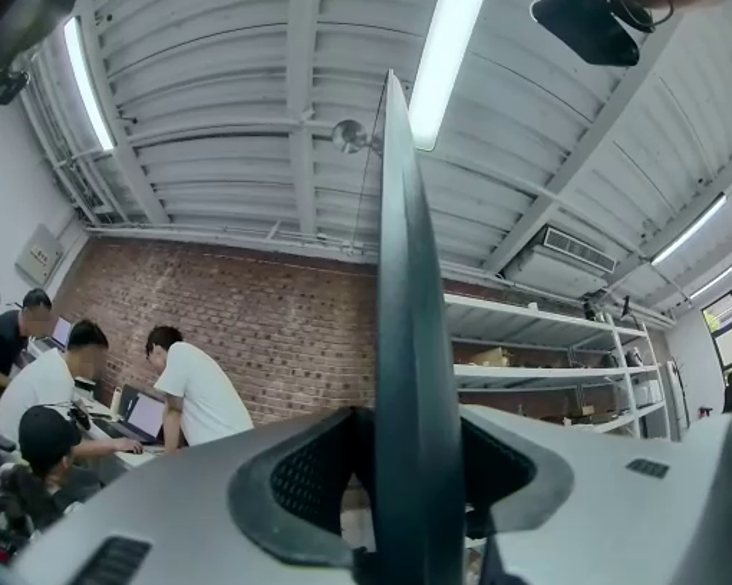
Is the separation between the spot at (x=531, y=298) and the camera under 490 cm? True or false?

true

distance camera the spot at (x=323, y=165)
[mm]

Estimated at 1682 mm.

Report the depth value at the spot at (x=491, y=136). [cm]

Depth: 122 cm.

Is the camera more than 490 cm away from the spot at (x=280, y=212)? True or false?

false

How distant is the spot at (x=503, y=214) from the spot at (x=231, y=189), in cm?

Just about 267 cm.

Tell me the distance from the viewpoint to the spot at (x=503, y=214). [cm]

Estimated at 175 cm.

